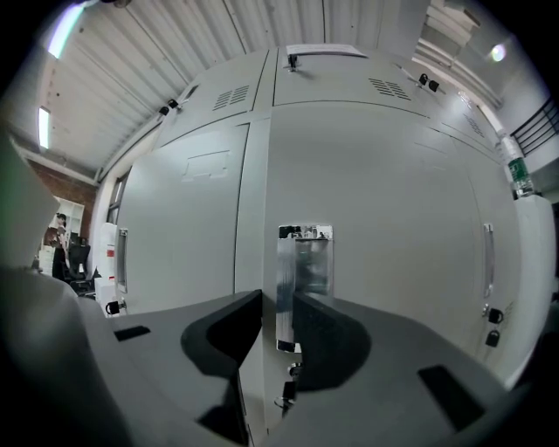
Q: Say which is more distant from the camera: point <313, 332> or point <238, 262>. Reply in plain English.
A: That would be point <238, 262>.
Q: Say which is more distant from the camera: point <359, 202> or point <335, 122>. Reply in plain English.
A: That would be point <335, 122>.
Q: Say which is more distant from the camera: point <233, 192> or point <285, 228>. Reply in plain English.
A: That would be point <233, 192>.
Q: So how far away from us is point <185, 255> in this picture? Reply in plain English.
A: 12.8 cm, roughly.
